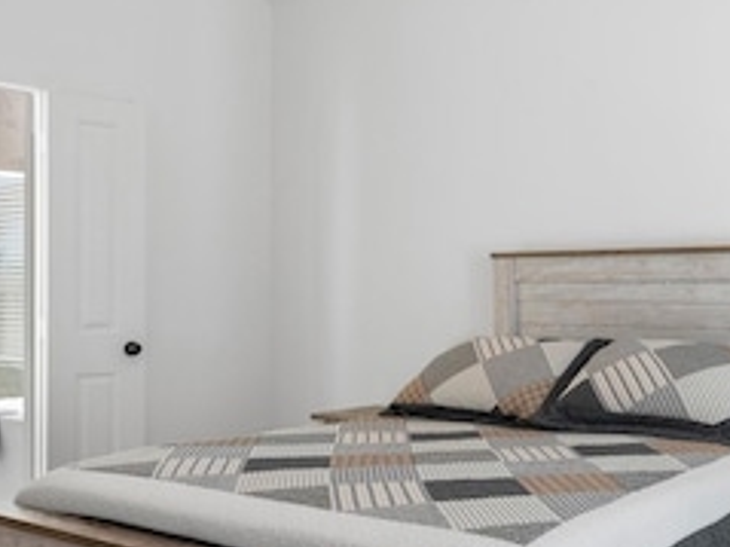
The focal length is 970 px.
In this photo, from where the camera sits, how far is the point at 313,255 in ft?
15.3

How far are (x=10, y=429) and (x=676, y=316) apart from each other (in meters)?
3.12

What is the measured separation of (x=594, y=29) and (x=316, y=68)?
5.05 ft

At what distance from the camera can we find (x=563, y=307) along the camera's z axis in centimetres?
352

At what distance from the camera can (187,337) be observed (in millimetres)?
4578

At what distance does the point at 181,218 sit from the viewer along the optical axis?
181 inches

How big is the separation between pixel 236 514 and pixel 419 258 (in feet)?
8.17

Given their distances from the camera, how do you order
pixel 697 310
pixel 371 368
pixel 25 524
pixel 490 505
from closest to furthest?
pixel 490 505, pixel 25 524, pixel 697 310, pixel 371 368

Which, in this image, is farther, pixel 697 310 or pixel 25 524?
pixel 697 310

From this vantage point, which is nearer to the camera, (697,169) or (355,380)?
(697,169)

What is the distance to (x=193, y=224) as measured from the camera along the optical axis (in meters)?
4.63

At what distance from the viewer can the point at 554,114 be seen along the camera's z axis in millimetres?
3696

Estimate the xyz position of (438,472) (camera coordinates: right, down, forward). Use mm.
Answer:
(164, 430, 2101)

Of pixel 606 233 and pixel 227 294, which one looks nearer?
pixel 606 233

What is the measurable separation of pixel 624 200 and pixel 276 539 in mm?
2184

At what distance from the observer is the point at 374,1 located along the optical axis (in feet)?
14.5

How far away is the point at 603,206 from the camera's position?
3.52 m

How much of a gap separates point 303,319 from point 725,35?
93.0 inches

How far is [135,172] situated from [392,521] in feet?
9.50

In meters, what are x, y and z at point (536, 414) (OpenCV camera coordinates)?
(0.52, 0.42, 2.87)

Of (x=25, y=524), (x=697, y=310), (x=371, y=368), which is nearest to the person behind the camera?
(x=25, y=524)

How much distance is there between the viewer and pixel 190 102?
4.62 meters

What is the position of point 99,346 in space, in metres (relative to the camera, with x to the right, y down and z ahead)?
(-1.01, 0.30, 4.16)
